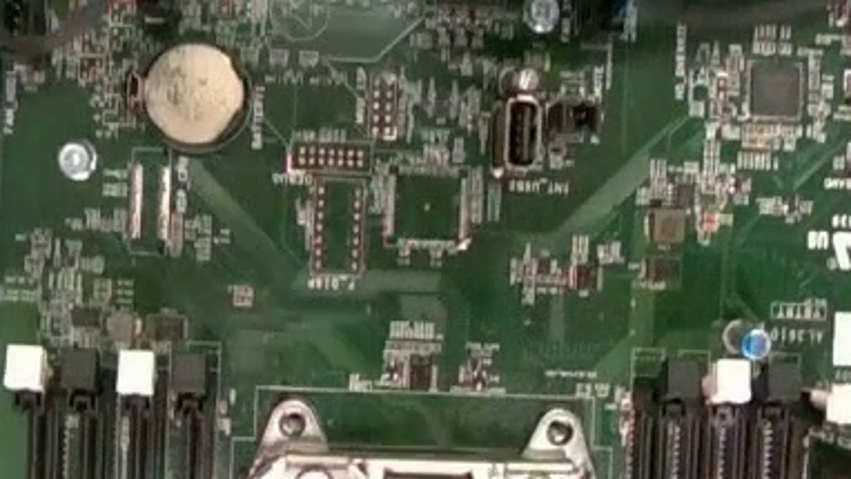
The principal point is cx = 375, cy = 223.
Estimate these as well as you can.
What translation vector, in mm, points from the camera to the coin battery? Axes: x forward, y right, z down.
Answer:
(176, -36, -26)
